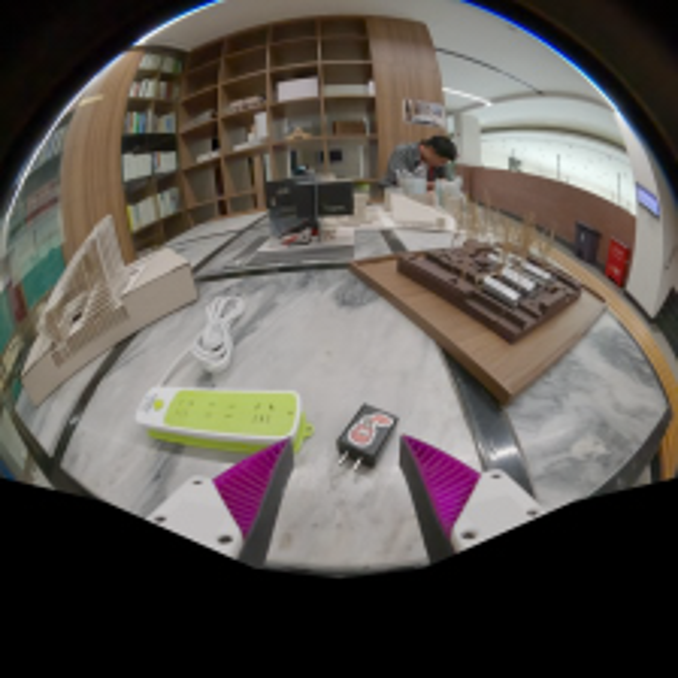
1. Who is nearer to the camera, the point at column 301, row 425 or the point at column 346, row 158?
point at column 301, row 425
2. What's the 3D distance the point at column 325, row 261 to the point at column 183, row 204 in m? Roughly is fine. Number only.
2.7
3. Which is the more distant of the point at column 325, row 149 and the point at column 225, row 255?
point at column 325, row 149
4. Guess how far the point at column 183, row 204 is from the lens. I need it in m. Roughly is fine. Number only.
2.3
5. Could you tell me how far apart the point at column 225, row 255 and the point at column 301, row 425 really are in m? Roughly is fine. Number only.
0.7
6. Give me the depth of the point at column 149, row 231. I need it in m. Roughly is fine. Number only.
2.0
